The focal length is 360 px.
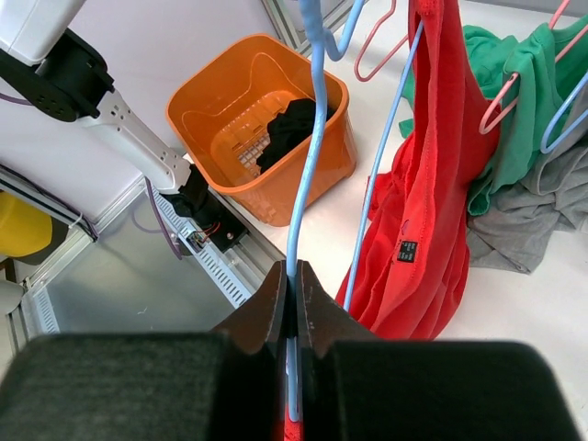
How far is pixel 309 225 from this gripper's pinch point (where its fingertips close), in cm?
52.7

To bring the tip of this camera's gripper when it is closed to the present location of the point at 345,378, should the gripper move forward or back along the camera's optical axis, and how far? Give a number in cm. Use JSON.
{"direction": "back", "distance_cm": 11.8}

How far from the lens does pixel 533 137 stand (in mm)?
357

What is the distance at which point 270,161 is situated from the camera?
0.706 meters

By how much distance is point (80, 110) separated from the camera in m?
0.461

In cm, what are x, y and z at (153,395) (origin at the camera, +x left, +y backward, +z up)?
(1.2, -3.1, -1.5)

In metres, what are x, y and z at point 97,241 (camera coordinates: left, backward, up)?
(0.498, -0.899, -0.040)

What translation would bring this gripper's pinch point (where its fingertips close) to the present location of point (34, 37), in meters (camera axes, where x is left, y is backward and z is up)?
(0.276, -0.228, 0.217)

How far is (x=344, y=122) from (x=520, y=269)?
0.336 metres

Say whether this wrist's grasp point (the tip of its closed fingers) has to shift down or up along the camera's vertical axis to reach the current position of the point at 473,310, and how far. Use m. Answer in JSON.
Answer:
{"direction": "down", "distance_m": 0.103}

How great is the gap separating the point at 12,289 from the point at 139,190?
0.396 m

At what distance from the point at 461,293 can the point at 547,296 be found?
0.109 m

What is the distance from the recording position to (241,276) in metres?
0.676

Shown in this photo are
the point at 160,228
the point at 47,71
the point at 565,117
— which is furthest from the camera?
the point at 160,228

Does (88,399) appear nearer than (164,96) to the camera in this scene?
Yes

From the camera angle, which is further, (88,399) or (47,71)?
(47,71)

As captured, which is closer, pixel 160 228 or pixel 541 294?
pixel 541 294

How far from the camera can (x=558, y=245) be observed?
1.635 feet

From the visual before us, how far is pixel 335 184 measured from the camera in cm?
69.8

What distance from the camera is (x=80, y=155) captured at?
2.711 feet

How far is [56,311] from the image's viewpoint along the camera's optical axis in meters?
0.832

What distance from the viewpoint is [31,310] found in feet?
2.827

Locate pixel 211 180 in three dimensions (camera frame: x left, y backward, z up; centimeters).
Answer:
(13.6, -58.3, 7.3)

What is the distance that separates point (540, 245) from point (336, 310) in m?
0.520

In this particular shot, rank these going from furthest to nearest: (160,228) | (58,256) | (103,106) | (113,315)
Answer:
1. (58,256)
2. (160,228)
3. (113,315)
4. (103,106)

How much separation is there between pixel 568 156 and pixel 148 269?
76.4 cm

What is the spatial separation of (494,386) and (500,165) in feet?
1.426
